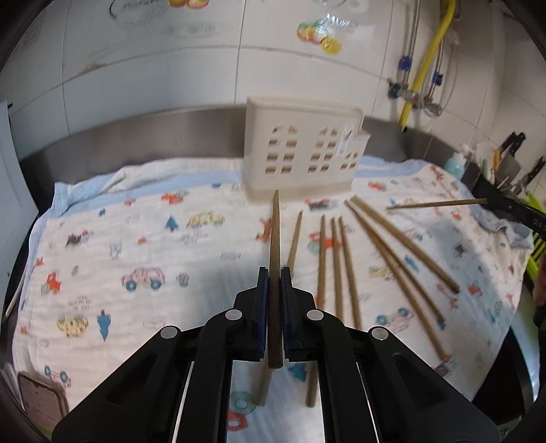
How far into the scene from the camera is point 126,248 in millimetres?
208

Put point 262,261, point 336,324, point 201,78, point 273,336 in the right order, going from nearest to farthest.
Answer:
1. point 336,324
2. point 273,336
3. point 262,261
4. point 201,78

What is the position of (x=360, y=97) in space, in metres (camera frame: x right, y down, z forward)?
(0.197, -0.284, 0.395)

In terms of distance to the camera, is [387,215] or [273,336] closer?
[273,336]

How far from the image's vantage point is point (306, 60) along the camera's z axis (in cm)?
30.8

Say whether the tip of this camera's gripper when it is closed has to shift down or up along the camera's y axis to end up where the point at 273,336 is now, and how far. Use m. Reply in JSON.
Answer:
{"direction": "down", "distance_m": 0.029}

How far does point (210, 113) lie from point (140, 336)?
1.071 ft

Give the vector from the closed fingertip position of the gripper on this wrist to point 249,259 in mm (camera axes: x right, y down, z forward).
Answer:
(-27, 8, 98)

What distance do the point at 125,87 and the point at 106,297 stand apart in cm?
31.8

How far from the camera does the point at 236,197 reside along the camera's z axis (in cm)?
30.8

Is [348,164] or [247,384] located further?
[348,164]

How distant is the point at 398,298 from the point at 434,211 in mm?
275

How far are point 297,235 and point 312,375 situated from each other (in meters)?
0.166

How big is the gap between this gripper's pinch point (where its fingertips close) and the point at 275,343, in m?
0.044

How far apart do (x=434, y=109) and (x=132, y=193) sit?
0.729 m

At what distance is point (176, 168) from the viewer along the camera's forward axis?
0.315 metres

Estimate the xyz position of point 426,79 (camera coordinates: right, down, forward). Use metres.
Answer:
(0.418, -0.392, 0.366)

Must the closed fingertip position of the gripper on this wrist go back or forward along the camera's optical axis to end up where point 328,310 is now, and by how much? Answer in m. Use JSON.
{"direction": "forward", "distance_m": 0.060}

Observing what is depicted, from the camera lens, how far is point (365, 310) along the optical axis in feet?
0.631

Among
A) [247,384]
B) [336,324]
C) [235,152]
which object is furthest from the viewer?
[235,152]

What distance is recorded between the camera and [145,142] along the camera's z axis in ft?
0.939

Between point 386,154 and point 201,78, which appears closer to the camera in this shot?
point 201,78

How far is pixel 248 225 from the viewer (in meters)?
0.267

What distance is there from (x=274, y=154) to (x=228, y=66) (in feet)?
0.633

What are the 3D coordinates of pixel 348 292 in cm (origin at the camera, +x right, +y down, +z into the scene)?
(7.9, 7.8, 20.8)

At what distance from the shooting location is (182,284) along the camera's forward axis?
0.627 feet

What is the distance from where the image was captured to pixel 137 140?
0.278m
